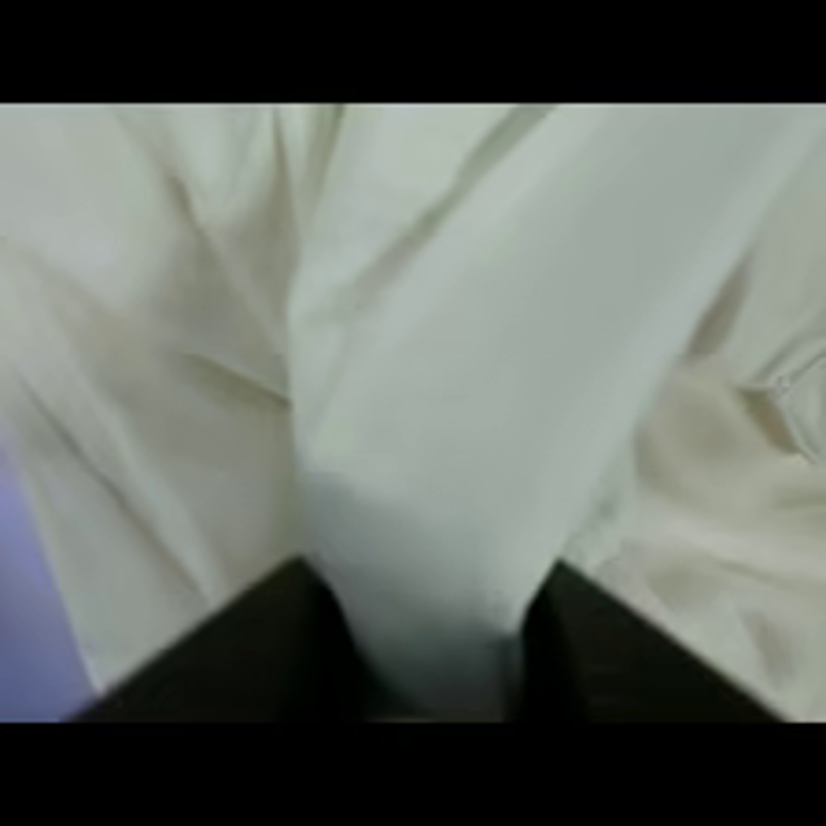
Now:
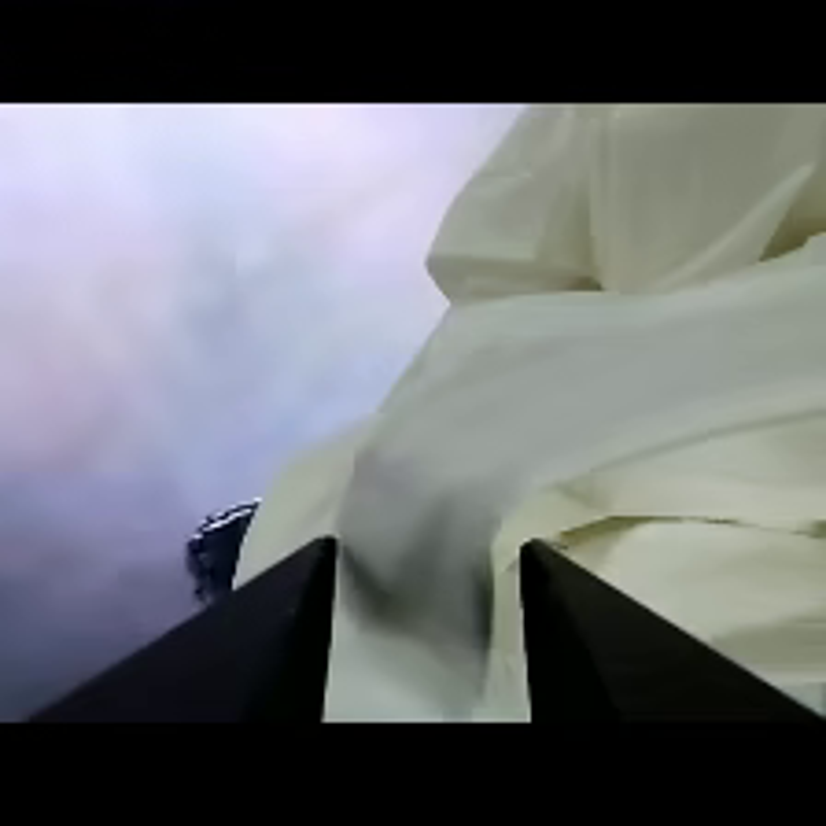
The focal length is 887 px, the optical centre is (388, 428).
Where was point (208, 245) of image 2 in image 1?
out of view
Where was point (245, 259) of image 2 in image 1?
out of view
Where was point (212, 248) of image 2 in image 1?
out of view
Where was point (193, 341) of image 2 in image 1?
out of view
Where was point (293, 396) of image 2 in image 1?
out of view
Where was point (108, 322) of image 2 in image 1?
out of view
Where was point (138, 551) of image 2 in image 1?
out of view
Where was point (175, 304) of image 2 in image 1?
out of view
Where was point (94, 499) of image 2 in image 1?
out of view
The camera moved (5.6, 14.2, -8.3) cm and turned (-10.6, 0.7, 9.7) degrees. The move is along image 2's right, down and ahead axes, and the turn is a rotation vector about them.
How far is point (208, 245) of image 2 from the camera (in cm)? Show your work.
Match in image 1: out of view, so can't triangulate
Depth by eye ≈ 34.1 cm
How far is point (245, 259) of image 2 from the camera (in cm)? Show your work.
Match in image 1: out of view, so can't triangulate
Depth by eye ≈ 34.5 cm
